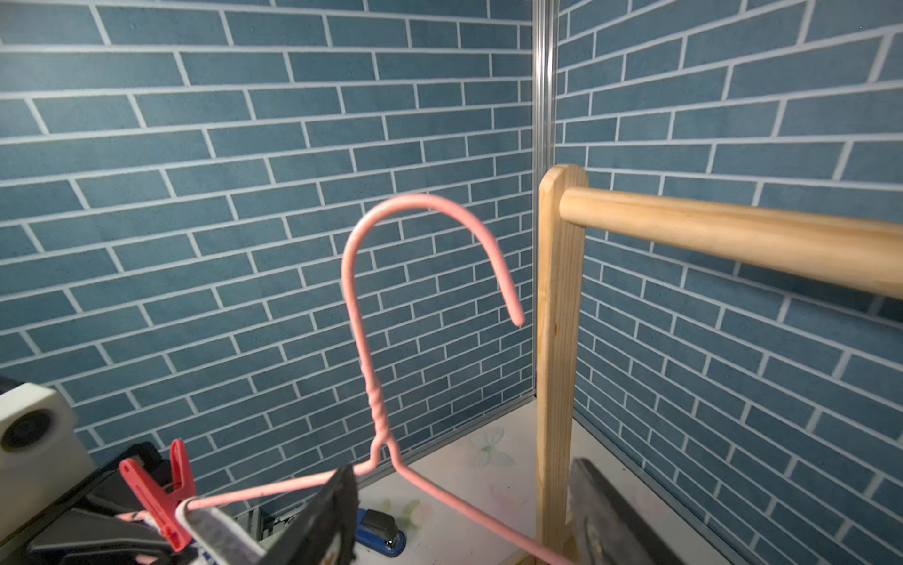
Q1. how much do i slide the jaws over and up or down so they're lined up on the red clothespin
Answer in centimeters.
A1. 17.3 to the left, 9.7 down

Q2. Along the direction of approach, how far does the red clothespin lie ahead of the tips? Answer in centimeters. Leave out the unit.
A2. 5.1

